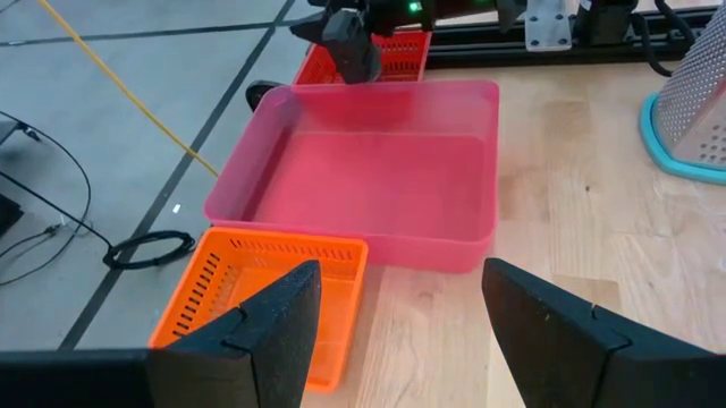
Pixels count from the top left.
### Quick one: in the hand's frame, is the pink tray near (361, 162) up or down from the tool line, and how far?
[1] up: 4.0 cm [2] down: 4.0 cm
2

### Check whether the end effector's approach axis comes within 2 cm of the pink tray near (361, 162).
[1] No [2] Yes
1

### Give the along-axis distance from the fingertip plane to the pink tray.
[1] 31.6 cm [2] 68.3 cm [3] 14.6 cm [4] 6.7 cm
1

